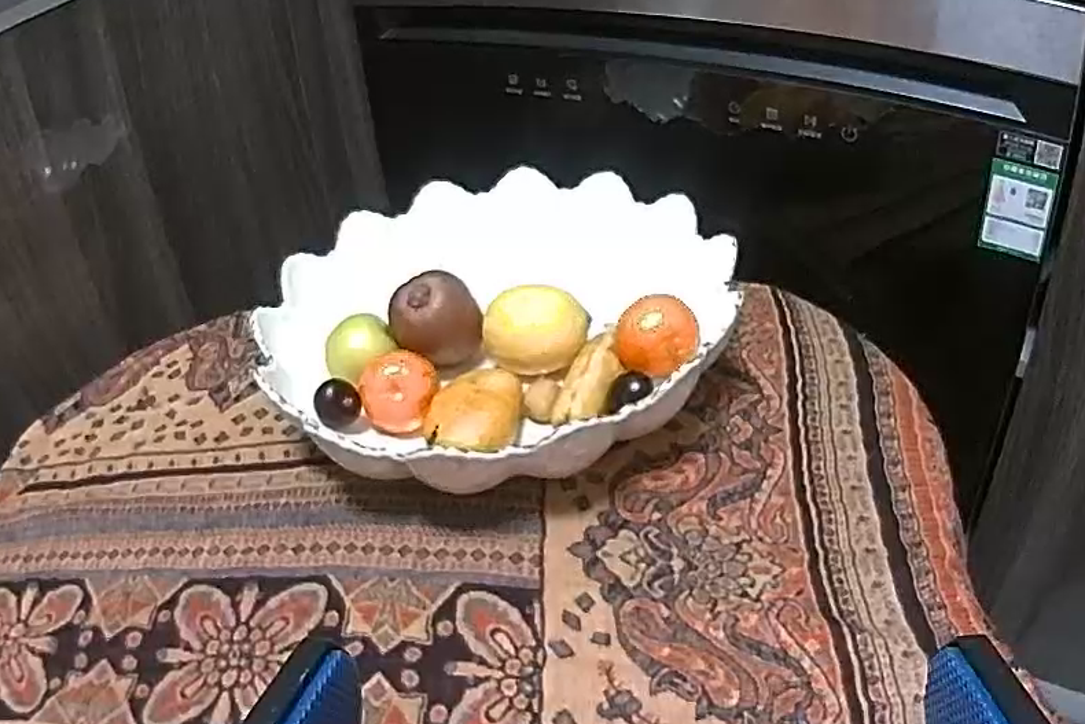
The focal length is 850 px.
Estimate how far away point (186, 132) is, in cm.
60.5
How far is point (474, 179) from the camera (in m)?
0.723
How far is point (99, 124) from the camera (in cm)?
52.8
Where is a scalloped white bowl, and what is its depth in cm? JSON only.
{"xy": [595, 239], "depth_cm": 56.0}
